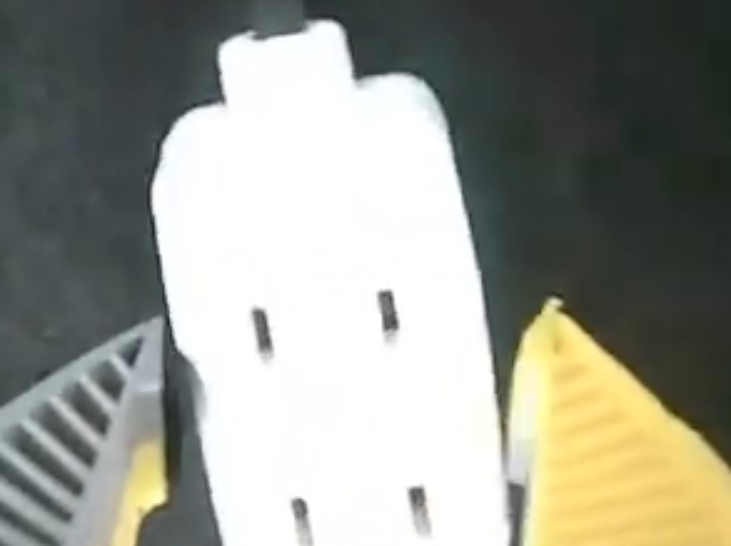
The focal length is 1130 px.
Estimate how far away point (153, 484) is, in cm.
11.1
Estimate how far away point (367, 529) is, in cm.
10.9
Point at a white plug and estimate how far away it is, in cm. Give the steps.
Pixel: (315, 238)
Edges: (173, 330), (479, 283)
Size in the image = sqrt((479 - 173)**2 + (330 - 283)**2) = 310 px
True size ~ 2.8 cm
Distance from the camera = focal length * true size / size in the image = 1130 * 2.8 / 310 = 10.2 cm
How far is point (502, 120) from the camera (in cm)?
11.7
